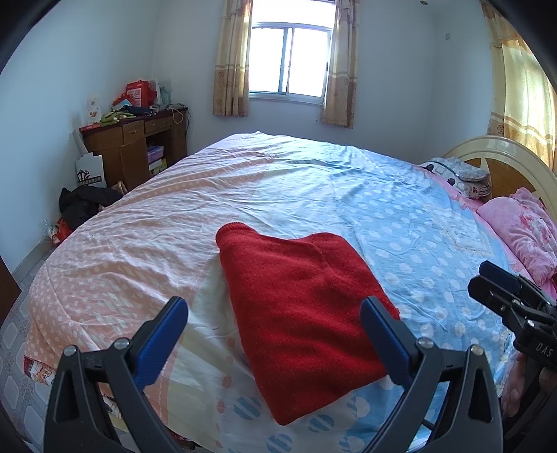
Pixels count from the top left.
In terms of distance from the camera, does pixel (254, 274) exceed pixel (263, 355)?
Yes.

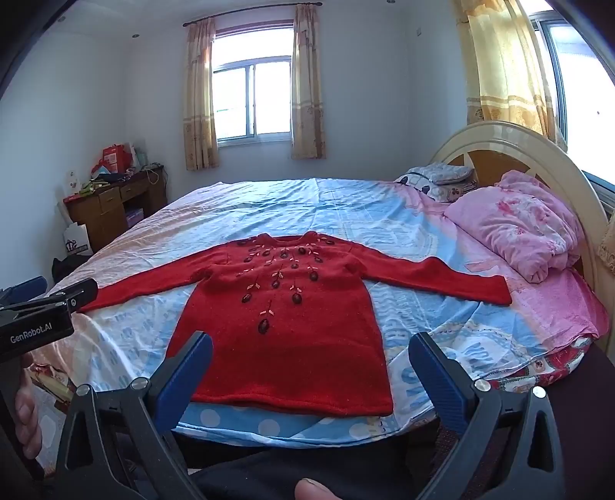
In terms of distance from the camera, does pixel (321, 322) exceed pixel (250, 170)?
No.

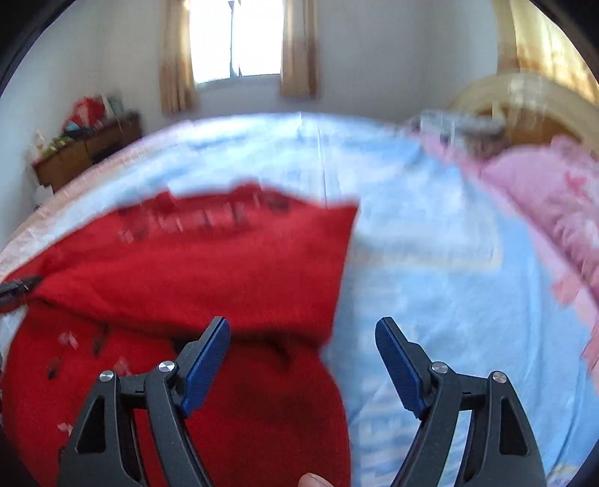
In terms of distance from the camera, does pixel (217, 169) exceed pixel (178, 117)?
No.

